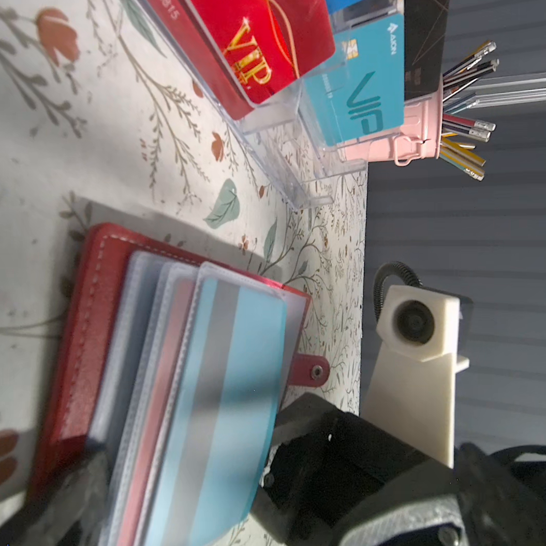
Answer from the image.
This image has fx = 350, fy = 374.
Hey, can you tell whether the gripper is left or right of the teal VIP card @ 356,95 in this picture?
left
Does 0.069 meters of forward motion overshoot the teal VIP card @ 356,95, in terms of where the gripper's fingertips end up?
No
